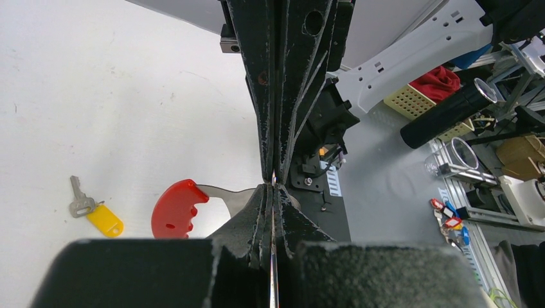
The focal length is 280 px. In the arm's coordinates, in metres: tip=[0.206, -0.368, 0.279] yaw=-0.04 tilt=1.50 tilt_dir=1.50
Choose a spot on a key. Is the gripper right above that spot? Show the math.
Key: at (82, 206)
Where the gripper would land: (175, 280)
Error right in the image ≈ -0.123 m
Error up in the image ≈ 0.068 m
Image right, in the arm's axes = (cos(yaw), sin(yaw)) = (cos(-0.04), sin(-0.04)) = (0.999, -0.040)
Image up, in the arm's axes = (-sin(yaw), cos(yaw)) = (0.040, 0.999)
Move = error right * image right + error up * image up = -0.123 * (0.999, -0.040) + 0.068 * (0.040, 0.999) = (-0.120, 0.073) m
New position = tip + move = (0.206, -0.368) + (-0.120, 0.073) = (0.086, -0.295) m
Distance to move = sqrt((-0.120)^2 + 0.073^2) = 0.140 m
Lined up (within 0.02 m)? 0.140 >= 0.02, so no
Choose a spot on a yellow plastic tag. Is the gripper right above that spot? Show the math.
Yellow plastic tag: at (103, 218)
Where the gripper would land: (175, 280)
Error right in the image ≈ -0.098 m
Error up in the image ≈ 0.058 m
Image right, in the arm's axes = (cos(yaw), sin(yaw)) = (cos(-0.04), sin(-0.04)) = (0.999, -0.040)
Image up, in the arm's axes = (-sin(yaw), cos(yaw)) = (0.040, 0.999)
Move = error right * image right + error up * image up = -0.098 * (0.999, -0.040) + 0.058 * (0.040, 0.999) = (-0.096, 0.062) m
New position = tip + move = (0.206, -0.368) + (-0.096, 0.062) = (0.110, -0.306) m
Distance to move = sqrt((-0.096)^2 + 0.062^2) = 0.114 m
Lined up (within 0.02 m)? 0.114 >= 0.02, so no
